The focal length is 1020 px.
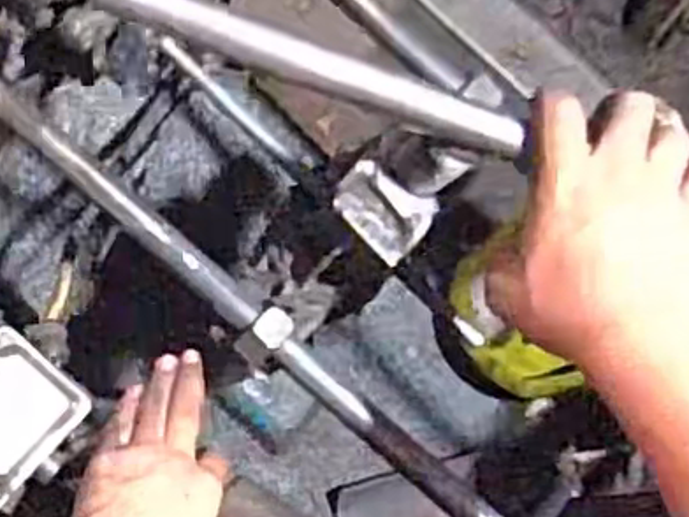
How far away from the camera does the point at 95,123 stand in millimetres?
905

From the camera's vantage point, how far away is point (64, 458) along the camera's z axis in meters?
0.57

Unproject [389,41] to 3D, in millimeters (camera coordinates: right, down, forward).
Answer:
(22, -131, 667)

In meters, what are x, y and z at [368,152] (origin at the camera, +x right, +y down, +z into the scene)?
(0.008, -0.055, 0.568)

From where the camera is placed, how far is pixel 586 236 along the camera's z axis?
490mm

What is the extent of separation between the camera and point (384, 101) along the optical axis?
0.51 m

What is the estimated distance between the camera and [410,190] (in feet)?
1.87

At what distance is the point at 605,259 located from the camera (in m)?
0.48

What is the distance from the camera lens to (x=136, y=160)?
88.1 cm

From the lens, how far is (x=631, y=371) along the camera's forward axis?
17.46 inches

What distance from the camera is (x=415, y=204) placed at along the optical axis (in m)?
0.57

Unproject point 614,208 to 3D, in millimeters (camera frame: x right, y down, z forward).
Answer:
(117, -20, 496)
